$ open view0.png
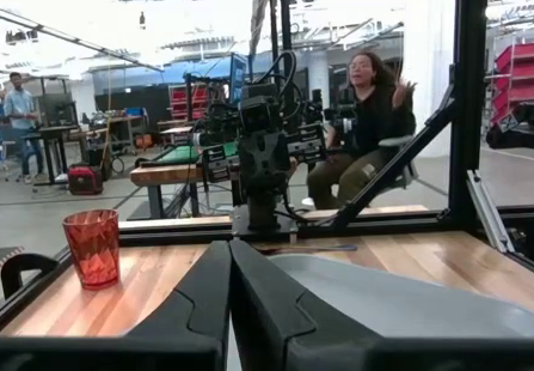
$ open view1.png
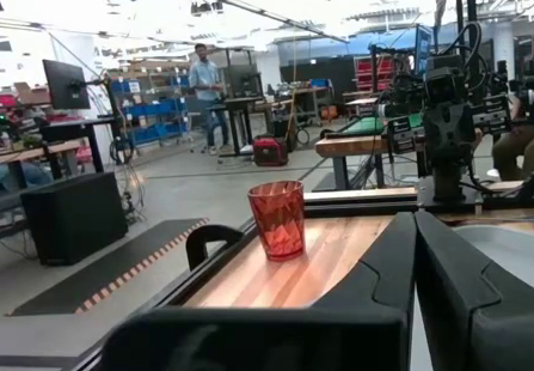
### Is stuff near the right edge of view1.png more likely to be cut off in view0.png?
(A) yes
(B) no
(B)

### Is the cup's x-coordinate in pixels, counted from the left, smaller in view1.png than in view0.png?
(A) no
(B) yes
(A)

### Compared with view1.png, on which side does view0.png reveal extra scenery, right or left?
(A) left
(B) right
(B)

